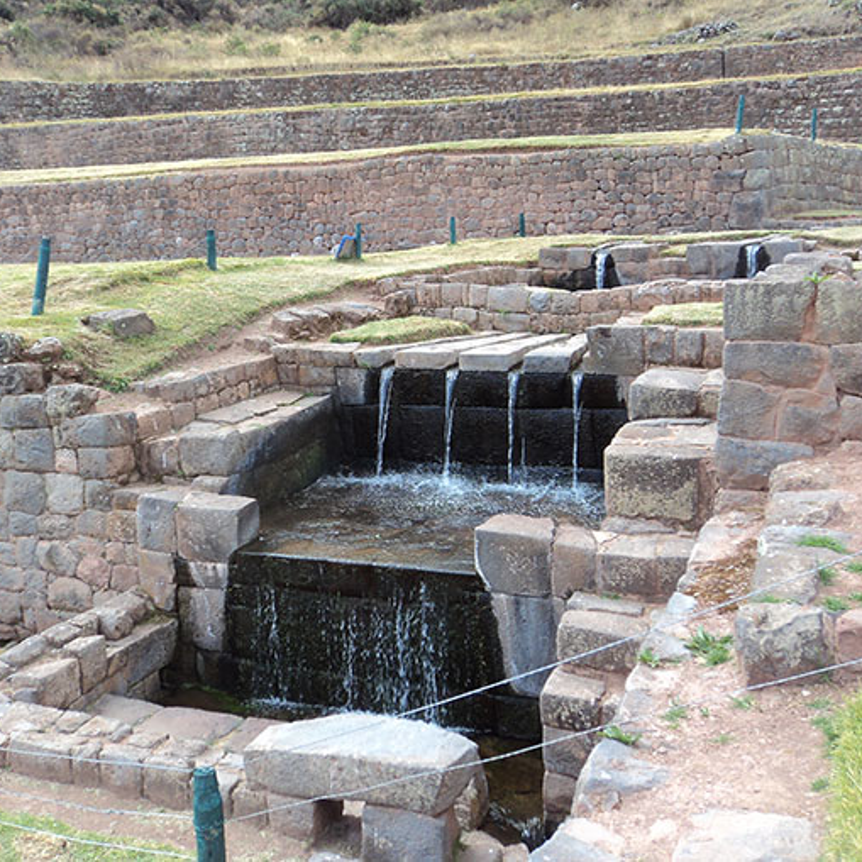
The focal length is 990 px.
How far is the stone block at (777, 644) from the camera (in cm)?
370.7
